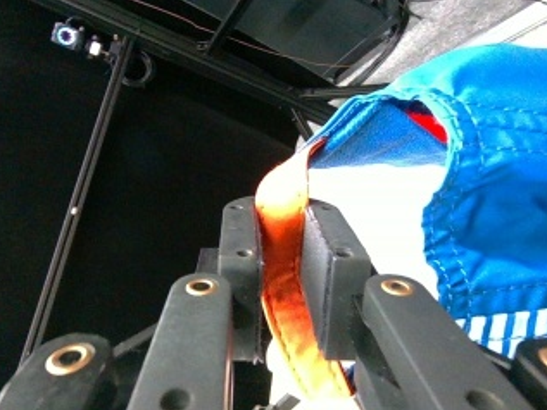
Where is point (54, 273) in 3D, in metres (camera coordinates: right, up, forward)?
(-0.700, -0.218, 1.144)

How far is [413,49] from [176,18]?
106.0 centimetres

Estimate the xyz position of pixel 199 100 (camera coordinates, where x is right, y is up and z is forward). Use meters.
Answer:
(-0.328, 0.458, 1.626)

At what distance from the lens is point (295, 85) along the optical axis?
6.153 feet

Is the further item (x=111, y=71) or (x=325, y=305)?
(x=111, y=71)

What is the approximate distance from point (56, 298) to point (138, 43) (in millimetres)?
991

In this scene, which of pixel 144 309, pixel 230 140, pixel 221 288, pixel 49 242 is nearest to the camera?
pixel 221 288

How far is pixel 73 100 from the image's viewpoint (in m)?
1.300

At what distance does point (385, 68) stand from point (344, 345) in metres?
2.037

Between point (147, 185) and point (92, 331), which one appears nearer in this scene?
point (92, 331)

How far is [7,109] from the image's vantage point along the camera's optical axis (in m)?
1.177

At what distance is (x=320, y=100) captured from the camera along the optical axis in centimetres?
189.3

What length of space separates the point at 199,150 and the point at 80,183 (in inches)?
19.98

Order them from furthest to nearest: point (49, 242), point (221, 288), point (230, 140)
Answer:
point (230, 140) > point (49, 242) > point (221, 288)

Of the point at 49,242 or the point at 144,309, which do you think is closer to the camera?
the point at 49,242

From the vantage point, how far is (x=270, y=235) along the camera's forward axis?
0.398 feet

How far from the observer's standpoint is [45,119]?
1236mm

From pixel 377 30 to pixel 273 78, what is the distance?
0.518 metres

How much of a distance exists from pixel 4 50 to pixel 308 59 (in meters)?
1.309

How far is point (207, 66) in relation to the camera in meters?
1.558

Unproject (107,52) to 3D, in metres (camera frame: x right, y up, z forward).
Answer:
(-0.637, 0.588, 1.392)

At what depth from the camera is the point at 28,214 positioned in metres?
1.148

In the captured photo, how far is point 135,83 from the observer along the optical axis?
1456 mm
